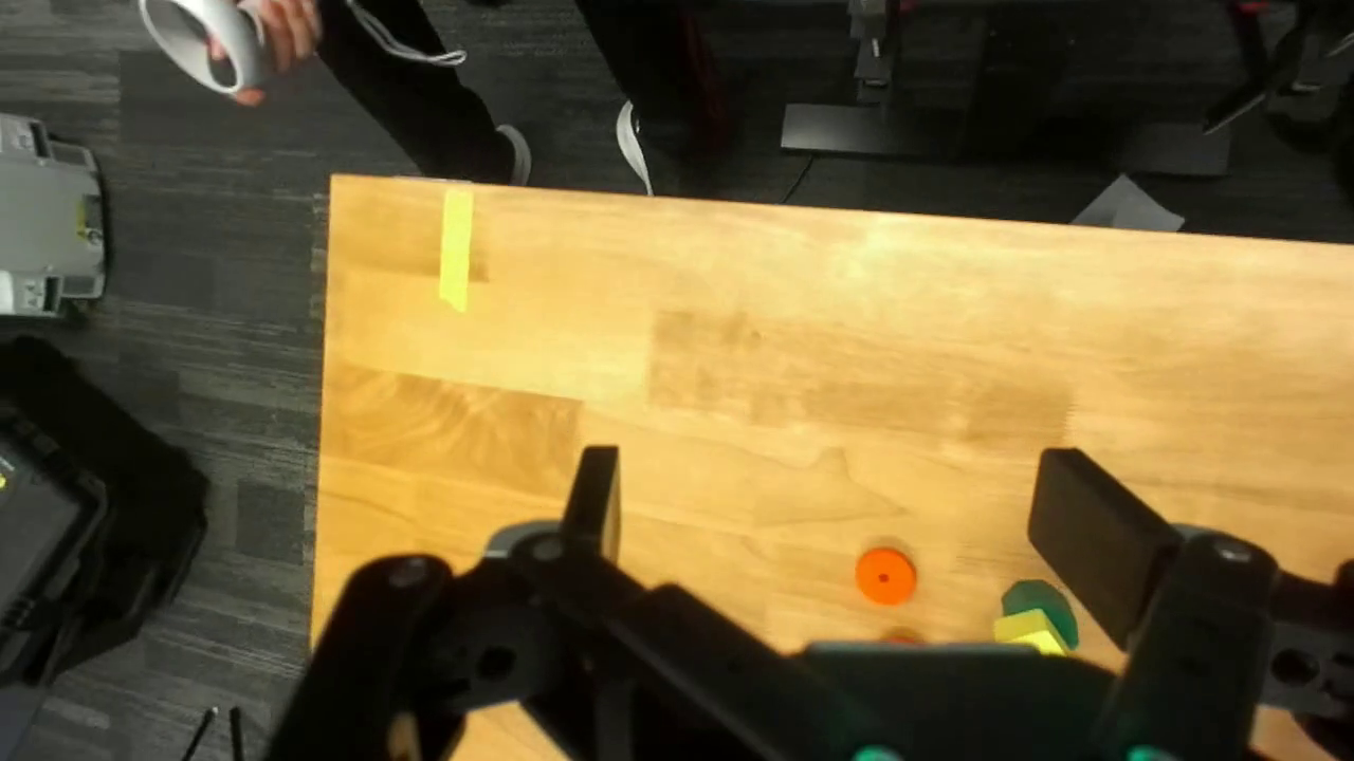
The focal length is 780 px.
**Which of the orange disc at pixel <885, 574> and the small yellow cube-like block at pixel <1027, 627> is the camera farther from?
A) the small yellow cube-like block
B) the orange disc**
B)

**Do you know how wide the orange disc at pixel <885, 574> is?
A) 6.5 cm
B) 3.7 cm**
B)

